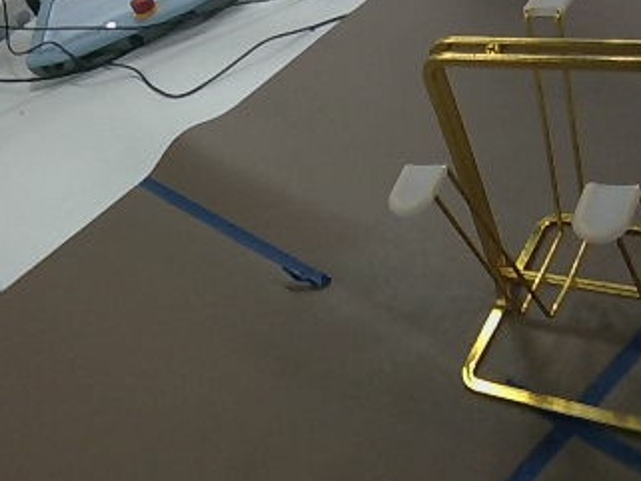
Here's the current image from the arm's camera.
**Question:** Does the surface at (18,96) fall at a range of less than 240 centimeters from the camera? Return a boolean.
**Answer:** True

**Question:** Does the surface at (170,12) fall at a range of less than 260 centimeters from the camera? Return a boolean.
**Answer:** True

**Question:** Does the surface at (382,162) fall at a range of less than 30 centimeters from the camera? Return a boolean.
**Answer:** False

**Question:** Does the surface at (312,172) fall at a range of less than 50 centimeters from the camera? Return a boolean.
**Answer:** False

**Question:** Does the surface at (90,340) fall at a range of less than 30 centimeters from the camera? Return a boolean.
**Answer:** False

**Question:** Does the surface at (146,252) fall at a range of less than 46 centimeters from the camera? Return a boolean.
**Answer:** False

